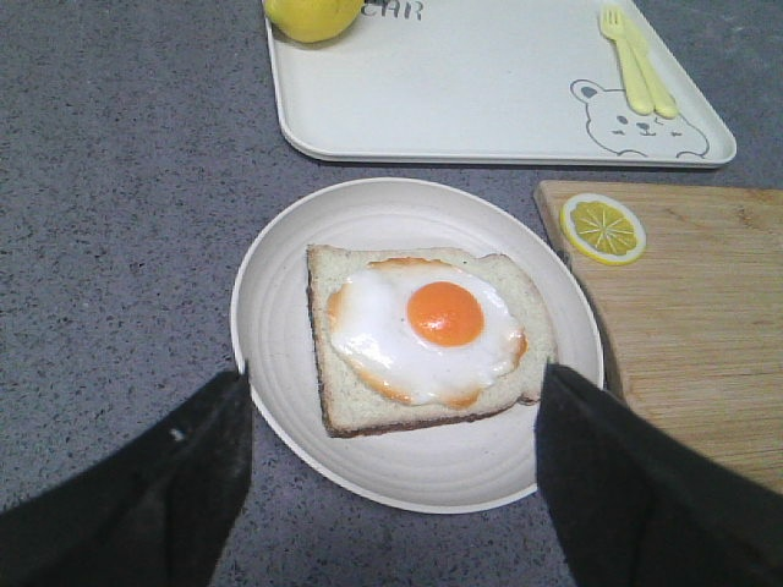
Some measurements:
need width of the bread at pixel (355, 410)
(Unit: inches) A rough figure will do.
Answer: That'd be about 5 inches.
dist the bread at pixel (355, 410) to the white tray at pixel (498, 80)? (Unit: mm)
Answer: 332 millimeters or so.
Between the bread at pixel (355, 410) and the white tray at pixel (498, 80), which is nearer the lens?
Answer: The bread sits closer.
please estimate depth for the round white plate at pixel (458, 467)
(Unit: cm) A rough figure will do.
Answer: I'd estimate 30 centimeters.
